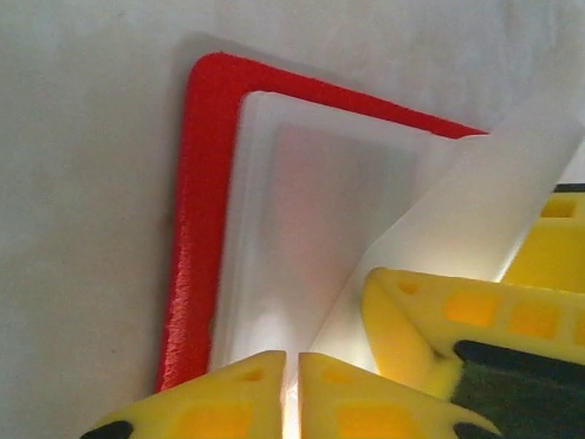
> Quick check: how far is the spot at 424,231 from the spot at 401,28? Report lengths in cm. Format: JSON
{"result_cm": 5.7}
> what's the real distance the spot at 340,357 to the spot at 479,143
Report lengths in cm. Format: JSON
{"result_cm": 8.3}
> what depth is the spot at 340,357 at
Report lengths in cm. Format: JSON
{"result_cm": 12.6}
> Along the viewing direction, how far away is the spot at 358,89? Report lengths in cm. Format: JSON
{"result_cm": 12.0}
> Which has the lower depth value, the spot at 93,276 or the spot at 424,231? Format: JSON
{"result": "spot at 93,276"}
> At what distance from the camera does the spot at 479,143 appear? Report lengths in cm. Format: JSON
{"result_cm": 15.2}
